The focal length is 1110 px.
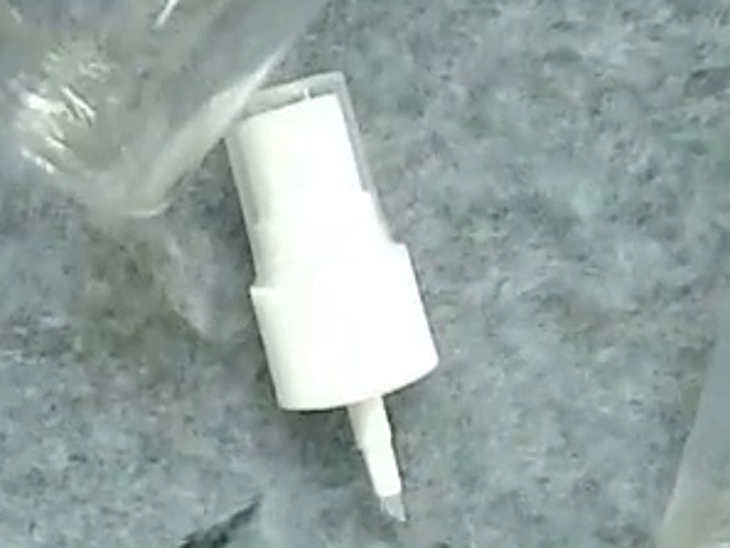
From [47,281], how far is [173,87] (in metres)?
0.034

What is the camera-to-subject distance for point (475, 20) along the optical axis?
159 millimetres

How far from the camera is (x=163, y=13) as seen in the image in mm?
156

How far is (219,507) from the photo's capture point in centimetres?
17.1

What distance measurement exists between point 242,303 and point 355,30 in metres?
0.042

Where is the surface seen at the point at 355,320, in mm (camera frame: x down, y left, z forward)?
(6, 1, 144)

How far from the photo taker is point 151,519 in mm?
171

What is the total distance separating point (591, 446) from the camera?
173mm

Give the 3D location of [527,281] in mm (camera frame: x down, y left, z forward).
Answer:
(1, -24, 167)

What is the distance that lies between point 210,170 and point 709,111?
0.235 feet

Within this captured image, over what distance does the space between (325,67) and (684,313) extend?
65 millimetres

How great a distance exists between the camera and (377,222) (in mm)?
153

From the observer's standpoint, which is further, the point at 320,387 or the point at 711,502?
the point at 711,502

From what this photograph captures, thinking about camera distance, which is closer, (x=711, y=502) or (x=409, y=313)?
(x=409, y=313)

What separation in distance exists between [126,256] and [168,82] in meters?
0.026

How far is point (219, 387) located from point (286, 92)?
45 mm

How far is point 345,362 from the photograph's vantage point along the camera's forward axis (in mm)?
144

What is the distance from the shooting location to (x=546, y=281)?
0.167m

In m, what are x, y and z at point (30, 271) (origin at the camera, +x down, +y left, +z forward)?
(0.000, 0.049, 0.162)

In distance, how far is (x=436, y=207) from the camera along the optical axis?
0.164m
